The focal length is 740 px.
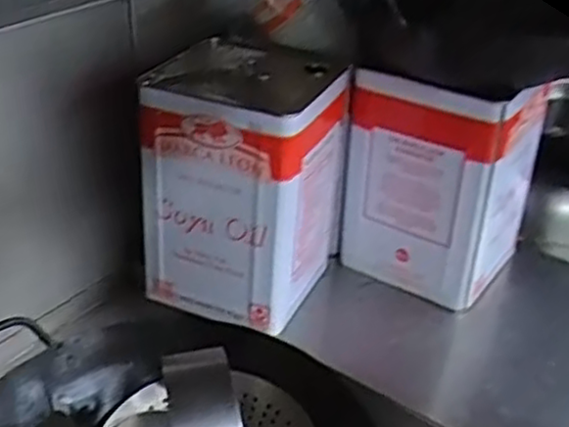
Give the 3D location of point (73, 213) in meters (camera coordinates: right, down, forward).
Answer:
(-0.337, 0.001, 1.169)

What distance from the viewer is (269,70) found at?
1060mm

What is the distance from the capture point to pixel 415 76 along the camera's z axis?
1.151 metres

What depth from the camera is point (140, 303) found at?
1.198m

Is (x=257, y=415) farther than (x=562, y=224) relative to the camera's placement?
No

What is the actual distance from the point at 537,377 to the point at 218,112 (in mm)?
630

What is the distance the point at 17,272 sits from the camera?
1.154 m

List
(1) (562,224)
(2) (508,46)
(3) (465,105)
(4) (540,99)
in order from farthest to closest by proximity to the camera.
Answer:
(1) (562,224)
(4) (540,99)
(3) (465,105)
(2) (508,46)

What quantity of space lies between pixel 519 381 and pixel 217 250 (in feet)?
1.663

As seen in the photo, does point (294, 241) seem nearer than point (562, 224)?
Yes

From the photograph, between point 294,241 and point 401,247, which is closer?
point 294,241

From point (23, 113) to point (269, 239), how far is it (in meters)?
0.426

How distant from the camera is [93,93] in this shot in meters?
1.120

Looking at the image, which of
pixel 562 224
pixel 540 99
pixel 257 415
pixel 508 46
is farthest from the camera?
pixel 562 224

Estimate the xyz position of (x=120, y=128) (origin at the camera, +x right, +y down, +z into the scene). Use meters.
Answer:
(-0.256, -0.133, 1.148)

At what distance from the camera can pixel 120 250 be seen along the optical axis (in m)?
1.188

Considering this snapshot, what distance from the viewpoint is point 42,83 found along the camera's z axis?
3.589ft

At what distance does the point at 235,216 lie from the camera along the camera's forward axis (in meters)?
1.032

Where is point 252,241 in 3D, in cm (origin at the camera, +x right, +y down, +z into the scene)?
(-4.6, 3.9, 104.3)

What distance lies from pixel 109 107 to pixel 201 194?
0.748 feet

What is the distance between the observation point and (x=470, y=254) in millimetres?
1175

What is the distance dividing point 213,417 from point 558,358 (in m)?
0.680

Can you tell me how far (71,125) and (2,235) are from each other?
0.207 metres
